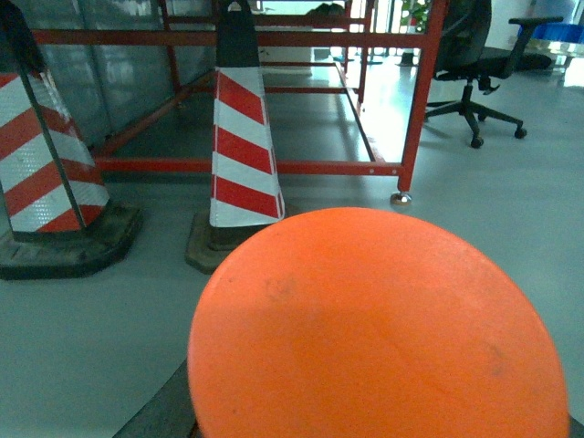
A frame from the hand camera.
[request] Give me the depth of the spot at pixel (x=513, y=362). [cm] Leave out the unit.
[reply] 6.8
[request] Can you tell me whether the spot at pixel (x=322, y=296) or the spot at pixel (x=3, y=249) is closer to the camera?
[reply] spot at pixel (x=322, y=296)
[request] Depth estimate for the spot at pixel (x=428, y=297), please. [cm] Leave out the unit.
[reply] 7.6
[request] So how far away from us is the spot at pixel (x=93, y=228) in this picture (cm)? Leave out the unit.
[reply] 105.0
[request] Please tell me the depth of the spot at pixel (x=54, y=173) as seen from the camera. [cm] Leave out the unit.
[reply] 93.6
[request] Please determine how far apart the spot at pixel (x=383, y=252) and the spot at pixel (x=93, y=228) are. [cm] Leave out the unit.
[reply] 114.2
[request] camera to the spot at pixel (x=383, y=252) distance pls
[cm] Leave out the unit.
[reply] 8.4
